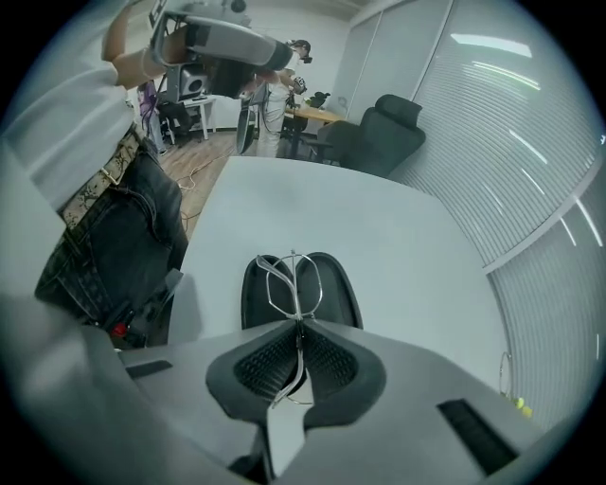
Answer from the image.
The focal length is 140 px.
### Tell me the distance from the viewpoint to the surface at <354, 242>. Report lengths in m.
0.279

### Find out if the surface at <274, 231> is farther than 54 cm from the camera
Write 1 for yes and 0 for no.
0

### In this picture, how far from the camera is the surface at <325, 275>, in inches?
7.5

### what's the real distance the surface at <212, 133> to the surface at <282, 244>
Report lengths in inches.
128.2

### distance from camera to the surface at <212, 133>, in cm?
201.9

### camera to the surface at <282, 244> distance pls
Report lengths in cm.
24.4

